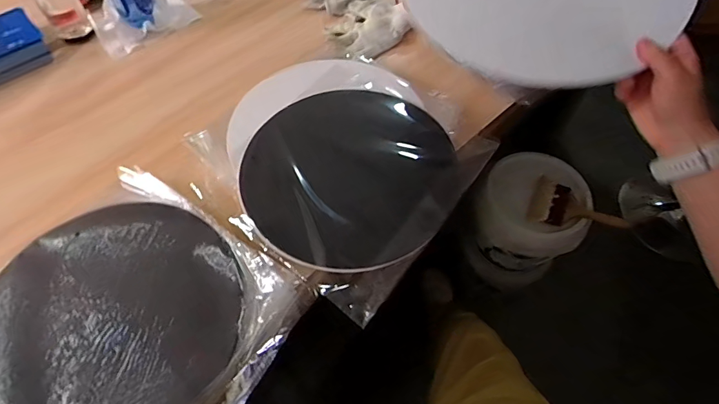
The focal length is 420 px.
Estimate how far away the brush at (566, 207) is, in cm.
97.0
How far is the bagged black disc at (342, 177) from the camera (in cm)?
62.5
